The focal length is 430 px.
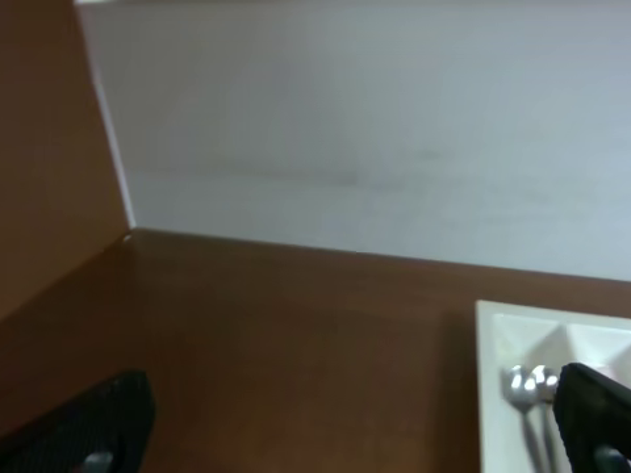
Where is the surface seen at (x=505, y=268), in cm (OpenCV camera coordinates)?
(28.8, 4.9, 62.0)

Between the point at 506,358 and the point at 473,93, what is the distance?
12.92 inches

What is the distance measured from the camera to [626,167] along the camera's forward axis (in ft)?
1.675

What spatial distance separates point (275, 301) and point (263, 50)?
0.342 m

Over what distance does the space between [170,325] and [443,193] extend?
40.9cm

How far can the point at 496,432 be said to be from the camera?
1.084 feet

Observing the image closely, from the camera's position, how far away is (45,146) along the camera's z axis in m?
0.628

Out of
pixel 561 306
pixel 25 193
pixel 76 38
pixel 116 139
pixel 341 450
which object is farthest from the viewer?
pixel 116 139

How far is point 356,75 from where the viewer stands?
1.860ft

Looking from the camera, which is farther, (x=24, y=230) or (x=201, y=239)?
(x=201, y=239)

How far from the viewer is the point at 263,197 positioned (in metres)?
0.699

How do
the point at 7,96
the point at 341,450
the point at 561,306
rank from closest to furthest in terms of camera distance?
the point at 341,450, the point at 561,306, the point at 7,96

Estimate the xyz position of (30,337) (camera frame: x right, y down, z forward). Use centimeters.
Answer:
(-34.6, 12.3, 55.5)

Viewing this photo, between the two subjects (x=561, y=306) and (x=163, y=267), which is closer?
(x=561, y=306)

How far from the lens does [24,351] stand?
53.1 cm

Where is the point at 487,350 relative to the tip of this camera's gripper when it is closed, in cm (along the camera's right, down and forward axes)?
(16.3, 8.0, 31.6)

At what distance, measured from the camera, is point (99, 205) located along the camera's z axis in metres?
0.729

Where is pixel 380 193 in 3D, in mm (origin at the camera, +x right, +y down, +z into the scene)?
(98, -64, 633)

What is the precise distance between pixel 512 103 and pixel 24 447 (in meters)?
0.577

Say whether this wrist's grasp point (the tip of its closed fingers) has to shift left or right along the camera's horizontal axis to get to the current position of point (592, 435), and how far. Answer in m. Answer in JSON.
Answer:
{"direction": "right", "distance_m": 0.045}

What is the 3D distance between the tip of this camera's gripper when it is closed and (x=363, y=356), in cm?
40.3

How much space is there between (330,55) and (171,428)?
0.475m

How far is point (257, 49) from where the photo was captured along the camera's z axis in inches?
23.33

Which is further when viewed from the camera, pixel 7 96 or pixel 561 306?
pixel 7 96

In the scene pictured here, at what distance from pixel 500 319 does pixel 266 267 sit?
35.1 centimetres

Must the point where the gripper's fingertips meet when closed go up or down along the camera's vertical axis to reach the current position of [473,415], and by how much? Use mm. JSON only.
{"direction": "down", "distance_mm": 141}

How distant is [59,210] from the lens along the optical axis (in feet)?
2.167
